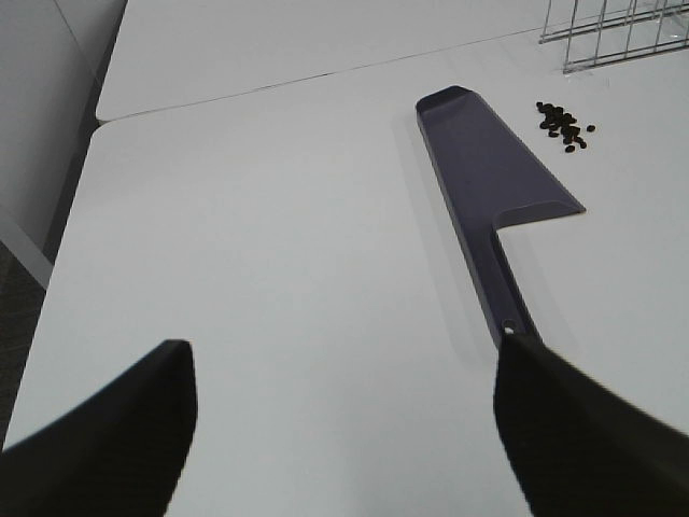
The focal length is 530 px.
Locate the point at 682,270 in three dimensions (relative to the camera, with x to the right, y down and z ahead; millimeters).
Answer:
(271, 29, 429)

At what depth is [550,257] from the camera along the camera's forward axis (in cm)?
45.2

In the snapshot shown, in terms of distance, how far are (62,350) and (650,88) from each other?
0.650m

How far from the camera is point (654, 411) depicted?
0.359m

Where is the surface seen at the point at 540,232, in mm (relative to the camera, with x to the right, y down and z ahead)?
(176, -2, 473)

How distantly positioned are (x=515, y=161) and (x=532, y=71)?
0.168 meters

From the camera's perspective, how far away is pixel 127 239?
0.544 m

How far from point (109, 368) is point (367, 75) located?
0.458 m

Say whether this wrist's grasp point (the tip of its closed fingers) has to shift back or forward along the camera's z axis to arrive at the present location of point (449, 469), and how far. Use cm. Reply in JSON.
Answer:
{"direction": "forward", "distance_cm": 23.1}

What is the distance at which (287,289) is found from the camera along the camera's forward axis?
47.0 cm

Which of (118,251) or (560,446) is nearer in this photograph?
(560,446)

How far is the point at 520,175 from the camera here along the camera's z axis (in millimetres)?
526

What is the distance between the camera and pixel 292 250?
501mm

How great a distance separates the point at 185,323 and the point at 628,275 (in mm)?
370

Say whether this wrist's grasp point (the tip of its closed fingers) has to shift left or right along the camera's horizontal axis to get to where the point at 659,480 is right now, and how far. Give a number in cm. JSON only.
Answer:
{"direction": "right", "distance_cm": 3.9}

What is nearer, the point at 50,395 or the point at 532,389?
the point at 532,389

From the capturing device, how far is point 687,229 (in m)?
0.455

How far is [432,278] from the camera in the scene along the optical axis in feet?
1.499

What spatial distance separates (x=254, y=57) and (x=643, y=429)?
0.760m

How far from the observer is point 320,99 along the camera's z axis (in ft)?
2.180

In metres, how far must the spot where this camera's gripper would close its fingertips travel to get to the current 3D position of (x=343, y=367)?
0.299

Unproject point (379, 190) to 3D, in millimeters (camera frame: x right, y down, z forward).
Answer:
(38, -46, 539)

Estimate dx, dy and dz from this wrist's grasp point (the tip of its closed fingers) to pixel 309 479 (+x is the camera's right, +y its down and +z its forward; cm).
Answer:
(-2.2, 13.3, 23.9)

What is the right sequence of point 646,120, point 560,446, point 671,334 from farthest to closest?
point 646,120 → point 671,334 → point 560,446

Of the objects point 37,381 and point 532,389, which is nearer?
point 532,389

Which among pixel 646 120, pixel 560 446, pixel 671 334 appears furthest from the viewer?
pixel 646 120

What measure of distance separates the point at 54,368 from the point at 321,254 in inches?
9.65
